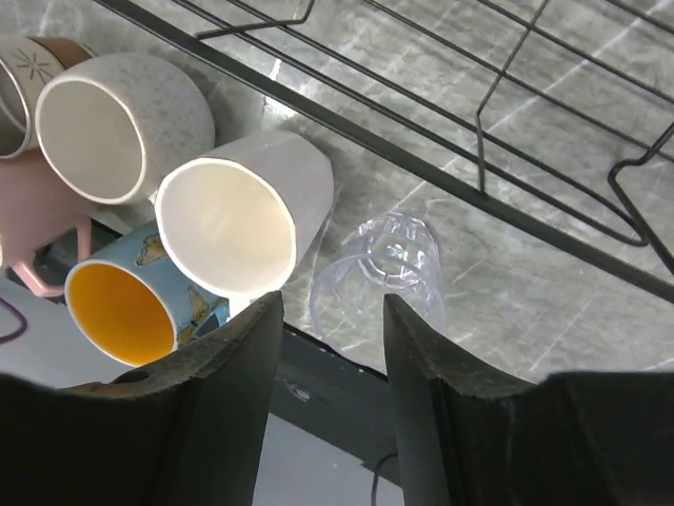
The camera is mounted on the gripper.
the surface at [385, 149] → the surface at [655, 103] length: 20.5 centimetres
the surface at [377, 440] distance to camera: 43.1 centimetres
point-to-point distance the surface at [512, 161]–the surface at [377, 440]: 30.9 centimetres
